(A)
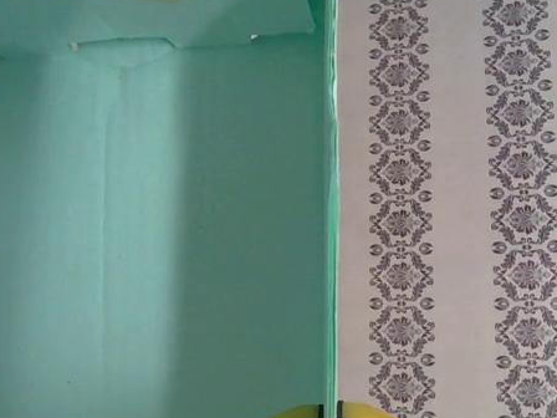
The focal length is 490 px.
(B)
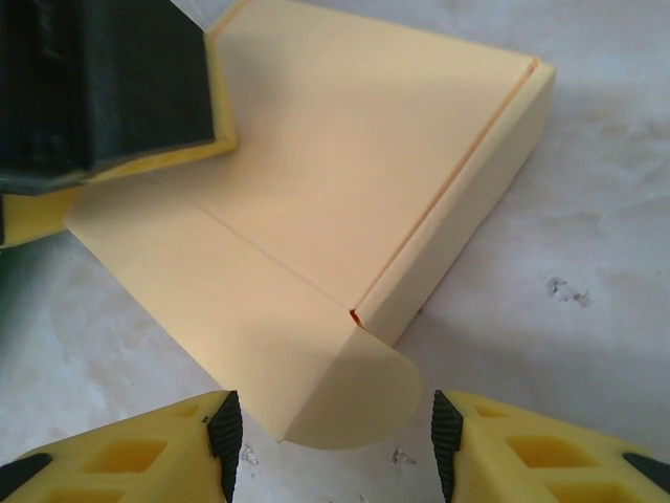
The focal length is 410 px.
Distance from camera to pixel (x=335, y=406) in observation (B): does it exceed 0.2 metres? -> no
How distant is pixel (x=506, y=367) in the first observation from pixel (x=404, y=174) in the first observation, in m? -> distance from pixel (x=404, y=174) in the first observation to pixel (x=506, y=367) in the first observation is roughly 0.234 metres
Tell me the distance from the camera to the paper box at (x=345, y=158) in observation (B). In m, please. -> Measured from the camera, the paper box at (x=345, y=158) in observation (B) is 0.138 metres away.
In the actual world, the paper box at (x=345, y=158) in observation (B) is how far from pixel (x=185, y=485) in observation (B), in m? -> The direct distance between the paper box at (x=345, y=158) in observation (B) and pixel (x=185, y=485) in observation (B) works out to 0.105 metres.
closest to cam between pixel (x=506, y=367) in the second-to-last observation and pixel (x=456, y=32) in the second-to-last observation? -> Looking at pixel (x=506, y=367) in the second-to-last observation and pixel (x=456, y=32) in the second-to-last observation, the camera sits closer to pixel (x=506, y=367) in the second-to-last observation.
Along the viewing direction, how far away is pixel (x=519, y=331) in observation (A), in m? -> The camera is separated from pixel (x=519, y=331) in observation (A) by 0.474 metres.
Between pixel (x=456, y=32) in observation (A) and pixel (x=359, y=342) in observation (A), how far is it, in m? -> A straight line from pixel (x=359, y=342) in observation (A) to pixel (x=456, y=32) in observation (A) would be 0.374 metres long.
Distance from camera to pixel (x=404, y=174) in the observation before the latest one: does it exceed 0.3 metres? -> yes
